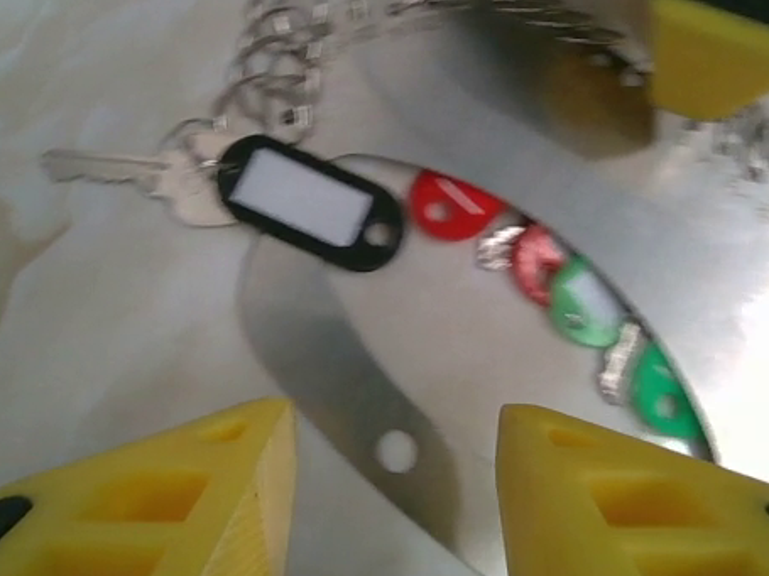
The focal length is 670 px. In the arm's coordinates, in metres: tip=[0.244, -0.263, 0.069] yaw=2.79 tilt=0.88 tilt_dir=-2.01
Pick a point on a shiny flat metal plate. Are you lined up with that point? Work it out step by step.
Shiny flat metal plate: at (372, 407)
Where the gripper would land, going straight down: (371, 453)
Error right in the image ≈ 0.001 m
Error up in the image ≈ 0.010 m
Image right, in the arm's axes = (cos(yaw), sin(yaw)) = (cos(2.79), sin(2.79)) = (-0.939, 0.344)
Image up, in the arm's axes = (-sin(yaw), cos(yaw)) = (-0.344, -0.939)
Move = error right * image right + error up * image up = 0.001 * (-0.939, 0.344) + 0.010 * (-0.344, -0.939) = (-0.004, -0.009) m
Goal = tip + move = (0.244, -0.263) + (-0.004, -0.009) = (0.240, -0.272) m
Length of the move = sqrt((-0.004)^2 + (-0.009)^2) = 0.010 m
Lined up (within 0.02 m)? 0.010 < 0.02, so yes
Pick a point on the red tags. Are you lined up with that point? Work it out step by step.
Red tags: at (455, 205)
Where the gripper would land, going straight down: (371, 453)
Error right in the image ≈ 0.020 m
Error up in the image ≈ 0.058 m
Image right, in the arm's axes = (cos(yaw), sin(yaw)) = (cos(2.79), sin(2.79)) = (-0.939, 0.344)
Image up, in the arm's axes = (-sin(yaw), cos(yaw)) = (-0.344, -0.939)
Move = error right * image right + error up * image up = 0.020 * (-0.939, 0.344) + 0.058 * (-0.344, -0.939) = (-0.039, -0.048) m
Goal = tip + move = (0.244, -0.263) + (-0.039, -0.048) = (0.205, -0.311) m
Length of the move = sqrt((-0.039)^2 + (-0.048)^2) = 0.062 m
Lined up (within 0.02 m)? 0.062 >= 0.02, so no
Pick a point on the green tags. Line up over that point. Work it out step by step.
Green tags: at (590, 306)
Where the gripper would land, going straight down: (371, 453)
Error right in the image ≈ 0.053 m
Error up in the image ≈ 0.033 m
Image right, in the arm's axes = (cos(yaw), sin(yaw)) = (cos(2.79), sin(2.79)) = (-0.939, 0.344)
Image up, in the arm's axes = (-sin(yaw), cos(yaw)) = (-0.344, -0.939)
Move = error right * image right + error up * image up = 0.053 * (-0.939, 0.344) + 0.033 * (-0.344, -0.939) = (-0.061, -0.013) m
Goal = tip + move = (0.244, -0.263) + (-0.061, -0.013) = (0.183, -0.276) m
Length of the move = sqrt((-0.061)^2 + (-0.013)^2) = 0.062 m
Already lined up (within 0.02 m)? 0.062 >= 0.02, so no
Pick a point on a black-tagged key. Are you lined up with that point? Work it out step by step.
Black-tagged key: at (311, 205)
Where the gripper would land, going straight down: (371, 453)
Error right in the image ≈ -0.016 m
Error up in the image ≈ 0.057 m
Image right, in the arm's axes = (cos(yaw), sin(yaw)) = (cos(2.79), sin(2.79)) = (-0.939, 0.344)
Image up, in the arm's axes = (-sin(yaw), cos(yaw)) = (-0.344, -0.939)
Move = error right * image right + error up * image up = -0.016 * (-0.939, 0.344) + 0.057 * (-0.344, -0.939) = (-0.005, -0.059) m
Goal = tip + move = (0.244, -0.263) + (-0.005, -0.059) = (0.239, -0.322) m
Length of the move = sqrt((-0.005)^2 + (-0.059)^2) = 0.059 m
Lined up (within 0.02 m)? 0.059 >= 0.02, so no
